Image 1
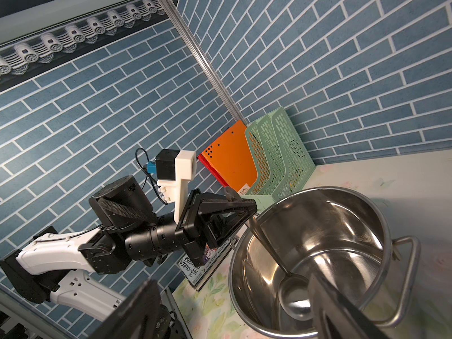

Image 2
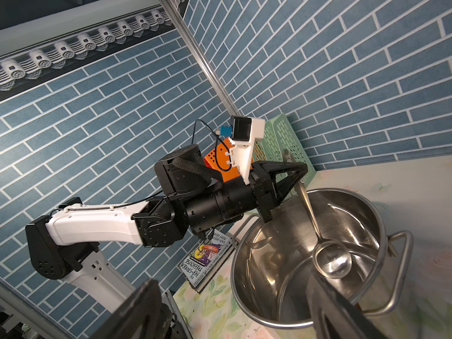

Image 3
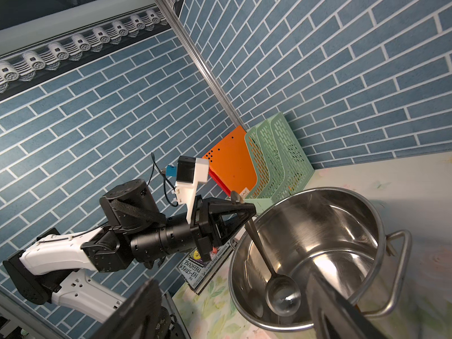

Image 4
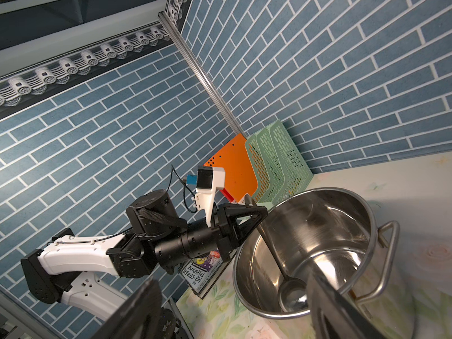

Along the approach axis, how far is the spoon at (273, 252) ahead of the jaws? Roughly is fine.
Approximately 25 cm
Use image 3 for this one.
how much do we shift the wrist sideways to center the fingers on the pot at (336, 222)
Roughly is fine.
23 cm to the right
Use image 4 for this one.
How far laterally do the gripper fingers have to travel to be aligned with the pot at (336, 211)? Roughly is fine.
22 cm to the right
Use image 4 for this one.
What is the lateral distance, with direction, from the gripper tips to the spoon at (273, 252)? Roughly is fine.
10 cm to the right
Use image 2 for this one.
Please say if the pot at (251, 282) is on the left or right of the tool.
Right
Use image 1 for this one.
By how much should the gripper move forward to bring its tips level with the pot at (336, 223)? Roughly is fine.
Approximately 26 cm
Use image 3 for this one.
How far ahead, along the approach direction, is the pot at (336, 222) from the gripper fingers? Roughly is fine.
Approximately 26 cm
